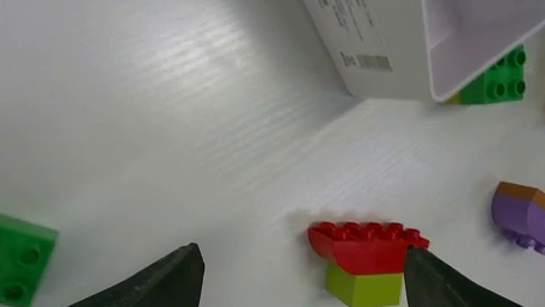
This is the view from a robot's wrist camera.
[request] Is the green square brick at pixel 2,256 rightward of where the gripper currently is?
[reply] No
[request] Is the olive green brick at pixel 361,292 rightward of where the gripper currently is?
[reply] Yes
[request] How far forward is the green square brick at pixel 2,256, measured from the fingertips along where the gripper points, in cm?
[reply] 2.2
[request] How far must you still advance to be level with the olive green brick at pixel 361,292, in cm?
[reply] 4.4
